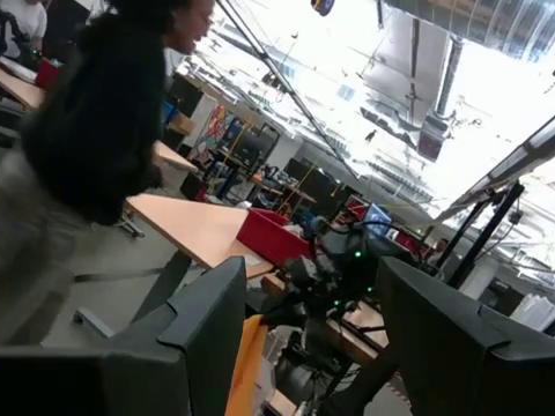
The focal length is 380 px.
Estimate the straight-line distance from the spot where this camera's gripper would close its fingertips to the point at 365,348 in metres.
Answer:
1.879

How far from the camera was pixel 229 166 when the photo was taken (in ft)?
17.545

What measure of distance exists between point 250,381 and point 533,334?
66.5cm

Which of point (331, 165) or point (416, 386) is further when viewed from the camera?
point (331, 165)

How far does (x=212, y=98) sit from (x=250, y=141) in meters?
0.820

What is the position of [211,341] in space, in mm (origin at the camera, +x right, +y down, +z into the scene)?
(-12, 24, 68)

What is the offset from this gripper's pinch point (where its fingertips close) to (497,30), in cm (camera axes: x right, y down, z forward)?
(134.0, -110.9, 215.5)

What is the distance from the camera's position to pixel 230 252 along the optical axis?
76.64 inches

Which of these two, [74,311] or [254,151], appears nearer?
[74,311]

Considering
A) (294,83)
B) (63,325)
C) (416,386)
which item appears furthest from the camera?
(294,83)

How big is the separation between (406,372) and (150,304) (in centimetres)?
211.0

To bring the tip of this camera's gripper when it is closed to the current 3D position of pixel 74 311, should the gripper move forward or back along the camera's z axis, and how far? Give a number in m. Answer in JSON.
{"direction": "forward", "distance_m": 2.078}

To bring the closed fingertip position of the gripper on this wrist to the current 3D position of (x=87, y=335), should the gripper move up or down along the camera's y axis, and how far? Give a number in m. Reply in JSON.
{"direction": "down", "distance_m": 0.690}

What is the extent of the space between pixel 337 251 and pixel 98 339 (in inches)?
77.89

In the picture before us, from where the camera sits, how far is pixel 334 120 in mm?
5395

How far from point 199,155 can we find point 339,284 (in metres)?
4.974

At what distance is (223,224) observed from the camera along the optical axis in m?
2.393

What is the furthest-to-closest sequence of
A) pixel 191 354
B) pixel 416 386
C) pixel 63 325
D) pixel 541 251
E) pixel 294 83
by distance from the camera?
pixel 294 83 > pixel 541 251 > pixel 63 325 > pixel 416 386 > pixel 191 354

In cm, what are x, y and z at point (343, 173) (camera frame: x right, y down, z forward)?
(96.3, -49.3, 542.3)

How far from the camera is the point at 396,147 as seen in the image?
5253 millimetres

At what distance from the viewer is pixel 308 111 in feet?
17.728

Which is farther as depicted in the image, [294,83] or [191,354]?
[294,83]

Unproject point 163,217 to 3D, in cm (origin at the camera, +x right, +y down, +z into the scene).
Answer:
(-54.9, 4.8, 181.2)

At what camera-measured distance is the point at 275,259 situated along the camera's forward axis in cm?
221.3

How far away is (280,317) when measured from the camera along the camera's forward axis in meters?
0.635

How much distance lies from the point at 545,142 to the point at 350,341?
5.648ft

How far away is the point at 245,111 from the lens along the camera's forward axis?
540.1 cm
